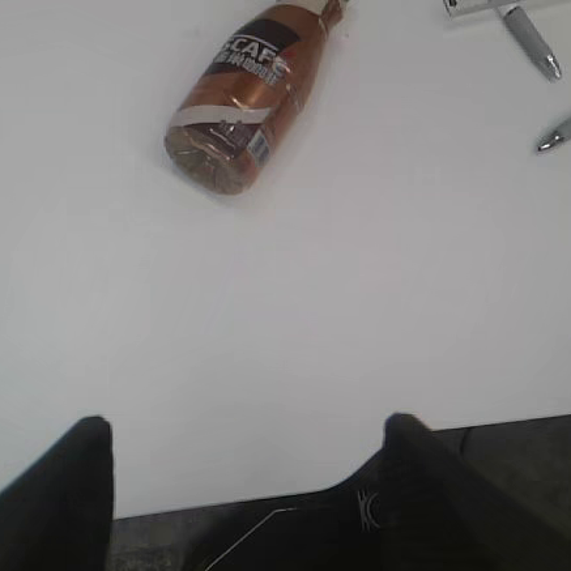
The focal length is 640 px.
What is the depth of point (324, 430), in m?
0.367
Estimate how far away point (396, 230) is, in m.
0.399
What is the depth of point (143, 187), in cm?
38.7
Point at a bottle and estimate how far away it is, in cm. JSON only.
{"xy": [231, 123], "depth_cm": 33.9}
